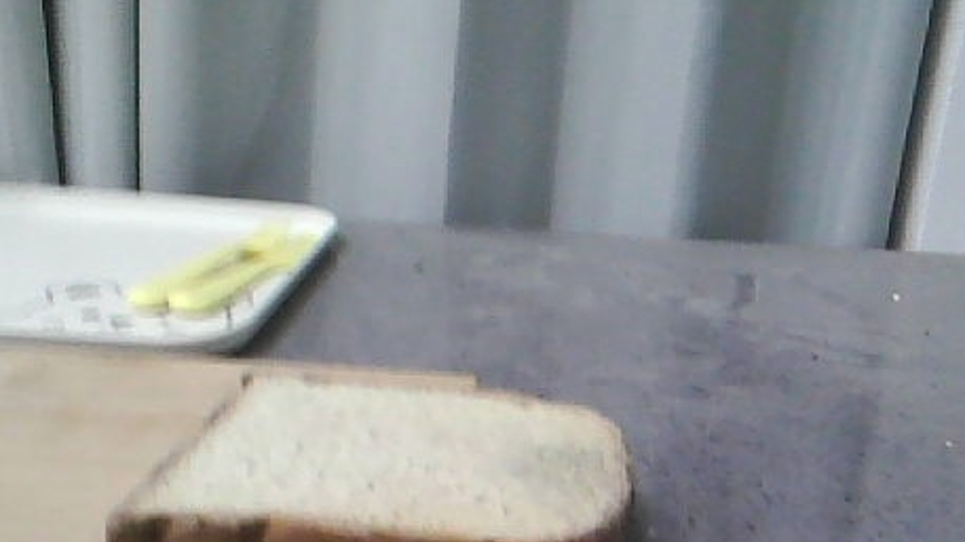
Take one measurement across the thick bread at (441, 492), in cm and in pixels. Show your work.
Real span ≈ 13.8 cm
Edge pixels: (152, 472), (628, 506)
Apparent span = √((628 − 152)² + (506 − 472)²) = 477 px
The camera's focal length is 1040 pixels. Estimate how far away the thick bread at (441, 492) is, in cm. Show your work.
Depth = focal length × real span ÷ apparent span = 1040 × 13.8 ÷ 477 = 30.1 cm
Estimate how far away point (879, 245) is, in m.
0.76
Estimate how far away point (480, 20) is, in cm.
72.5
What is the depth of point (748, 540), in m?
0.35
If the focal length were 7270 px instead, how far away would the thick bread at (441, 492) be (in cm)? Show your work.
Depth = focal length × real span ÷ apparent span = 7270 × 13.8 ÷ 477 = 210.3 cm
